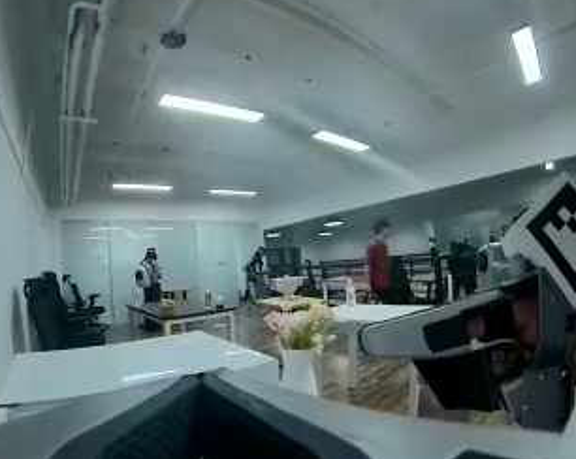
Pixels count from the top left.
(1) Could you estimate how far the spot at (91, 181) is from the camera?
Solution: 14.6 ft
(2) Which sits closer to the camera, the spot at (64, 110) or the spot at (236, 202), in this frame?
Solution: The spot at (64, 110)
(3) Is the spot at (418, 110) less than 10 ft from the camera? Yes or no?
Solution: No
(4) Can you tell if the spot at (100, 130) is closer to the camera than the spot at (194, 200)? Yes or no?
Solution: Yes
